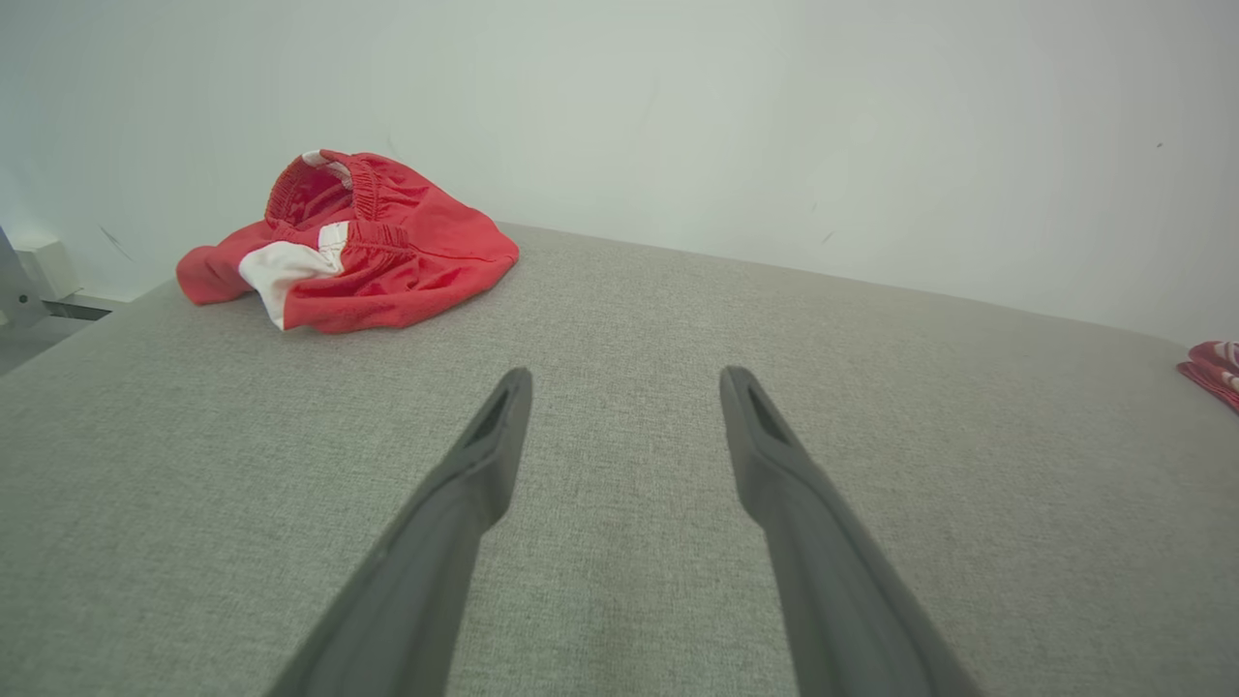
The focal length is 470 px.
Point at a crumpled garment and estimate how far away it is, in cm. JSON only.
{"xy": [377, 257], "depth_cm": 28.0}
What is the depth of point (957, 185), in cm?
58.8
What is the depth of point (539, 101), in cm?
55.8
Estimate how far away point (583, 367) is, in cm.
27.0
